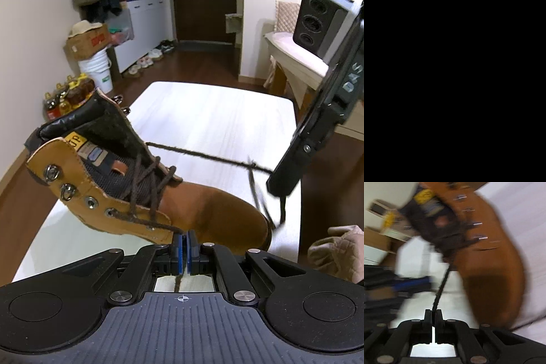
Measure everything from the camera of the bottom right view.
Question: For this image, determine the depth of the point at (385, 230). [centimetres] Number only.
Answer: 186.3

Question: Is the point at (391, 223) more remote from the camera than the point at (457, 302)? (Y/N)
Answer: Y

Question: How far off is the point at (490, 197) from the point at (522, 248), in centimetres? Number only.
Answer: 15.2

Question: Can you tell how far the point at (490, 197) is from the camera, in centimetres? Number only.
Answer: 31.6

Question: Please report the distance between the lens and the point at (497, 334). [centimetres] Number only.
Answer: 7.7

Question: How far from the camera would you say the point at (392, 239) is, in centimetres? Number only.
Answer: 243.9

